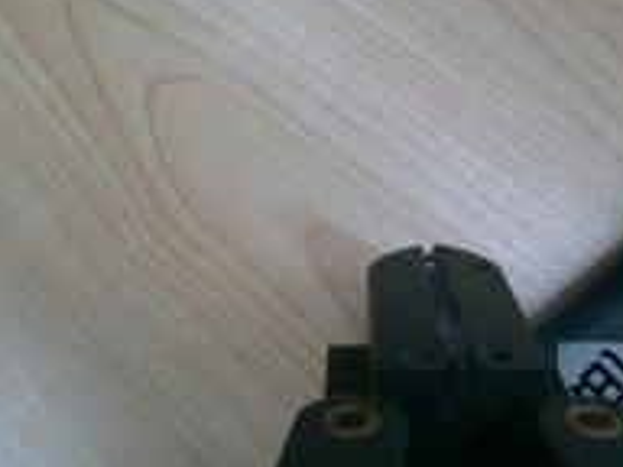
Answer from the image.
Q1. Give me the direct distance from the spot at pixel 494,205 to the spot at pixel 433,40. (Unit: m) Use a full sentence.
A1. The actual distance between the spot at pixel 494,205 and the spot at pixel 433,40 is close to 0.034 metres.

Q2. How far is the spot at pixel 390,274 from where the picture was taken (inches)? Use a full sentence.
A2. The depth of the spot at pixel 390,274 is 3.8 inches.

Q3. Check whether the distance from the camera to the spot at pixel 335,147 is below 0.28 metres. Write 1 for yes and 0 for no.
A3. 1

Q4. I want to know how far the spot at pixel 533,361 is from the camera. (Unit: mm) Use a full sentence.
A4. The range from the camera to the spot at pixel 533,361 is 74 millimetres.

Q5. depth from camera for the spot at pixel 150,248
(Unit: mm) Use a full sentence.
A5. The spot at pixel 150,248 lies at roughly 132 millimetres from the camera.

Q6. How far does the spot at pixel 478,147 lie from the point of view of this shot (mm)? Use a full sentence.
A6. In camera coordinates, the spot at pixel 478,147 has a depth of 127 millimetres.

